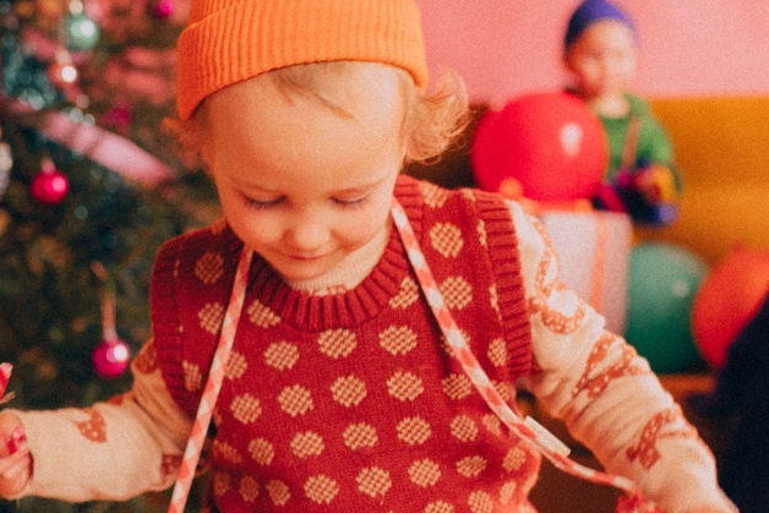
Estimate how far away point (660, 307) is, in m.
2.240
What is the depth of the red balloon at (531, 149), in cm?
224.2
